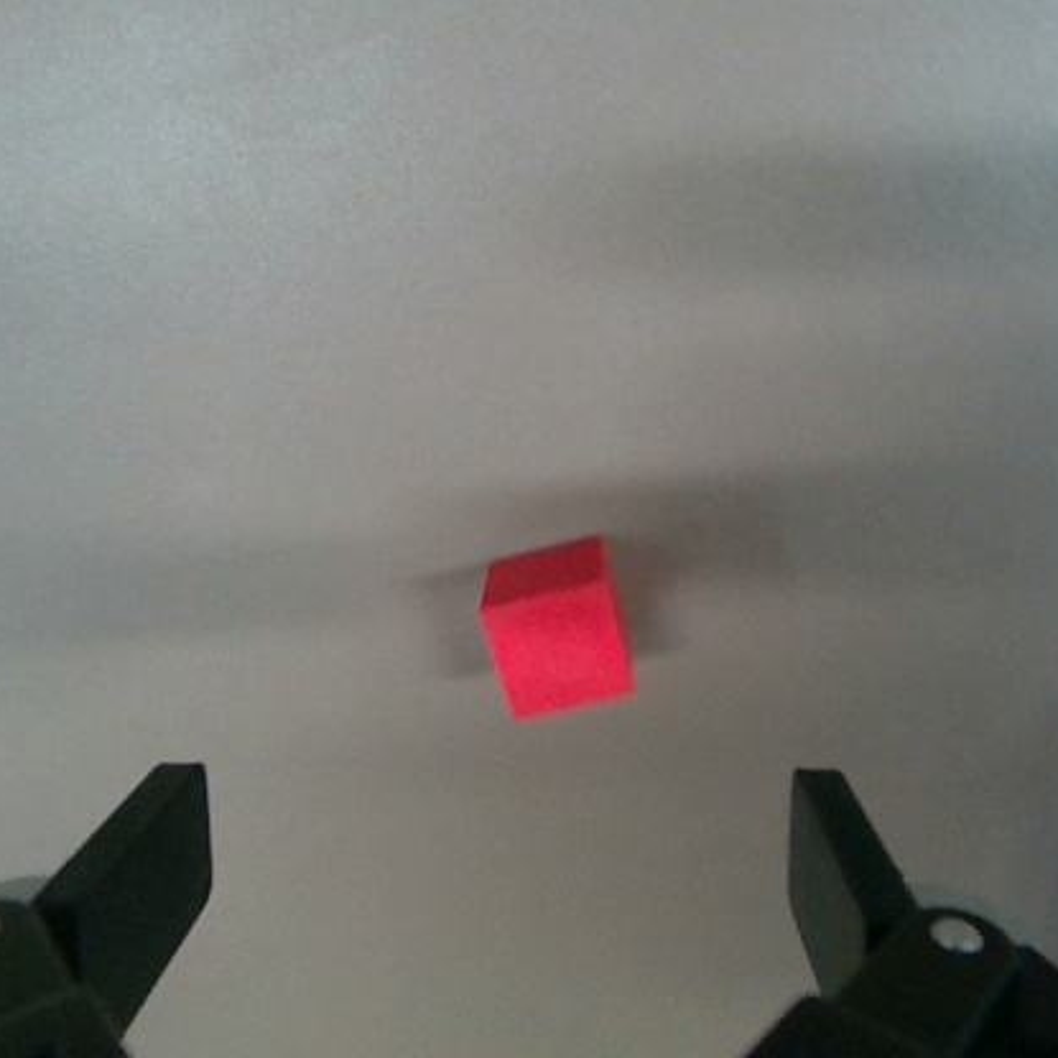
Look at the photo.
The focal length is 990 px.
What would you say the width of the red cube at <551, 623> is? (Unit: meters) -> I'd say 0.035 m.
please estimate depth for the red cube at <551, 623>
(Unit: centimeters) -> That's 25.7 cm.
